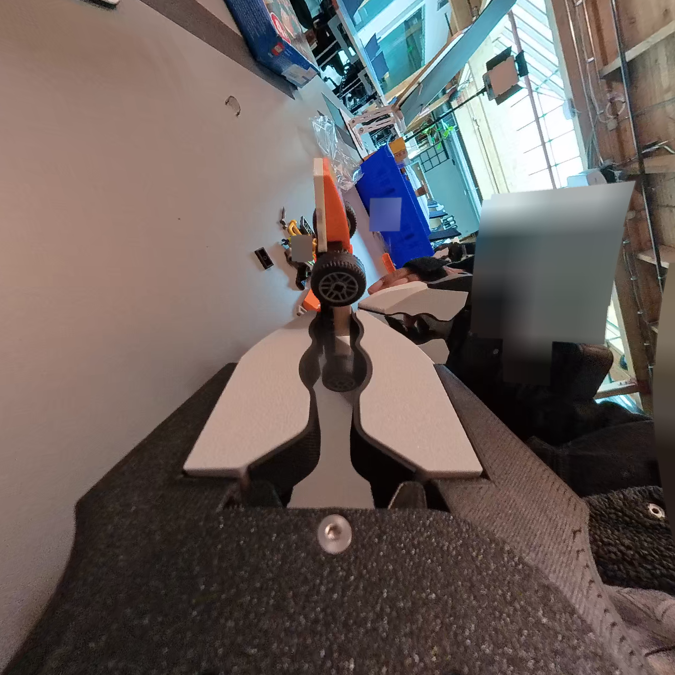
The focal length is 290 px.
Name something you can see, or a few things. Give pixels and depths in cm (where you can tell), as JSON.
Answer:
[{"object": "blue box", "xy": [270, 32], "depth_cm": 34.9}, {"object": "clear plastic bag", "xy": [329, 140]}, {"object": "blue bin", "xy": [393, 207]}, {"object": "car", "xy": [329, 215], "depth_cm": 10.3}]

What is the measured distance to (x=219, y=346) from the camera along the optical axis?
16.3cm

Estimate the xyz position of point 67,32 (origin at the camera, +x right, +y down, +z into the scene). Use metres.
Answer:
(-0.138, -0.156, 0.147)

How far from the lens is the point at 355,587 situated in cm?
4.4

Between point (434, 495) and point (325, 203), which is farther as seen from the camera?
point (325, 203)

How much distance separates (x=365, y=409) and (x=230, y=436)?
35 mm

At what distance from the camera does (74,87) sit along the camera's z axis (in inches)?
5.51

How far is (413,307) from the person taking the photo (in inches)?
9.11

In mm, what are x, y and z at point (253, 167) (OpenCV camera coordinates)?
(-78, -159, 268)

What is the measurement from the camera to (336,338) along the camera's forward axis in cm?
12.4

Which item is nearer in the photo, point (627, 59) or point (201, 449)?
point (201, 449)

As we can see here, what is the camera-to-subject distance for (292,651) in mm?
38

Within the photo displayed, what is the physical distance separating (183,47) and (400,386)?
1.077 feet

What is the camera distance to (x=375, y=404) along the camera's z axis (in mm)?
79

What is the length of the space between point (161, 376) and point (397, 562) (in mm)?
122

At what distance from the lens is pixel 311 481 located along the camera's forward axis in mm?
190

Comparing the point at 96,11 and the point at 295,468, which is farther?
the point at 96,11

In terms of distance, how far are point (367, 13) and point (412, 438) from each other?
682.0cm
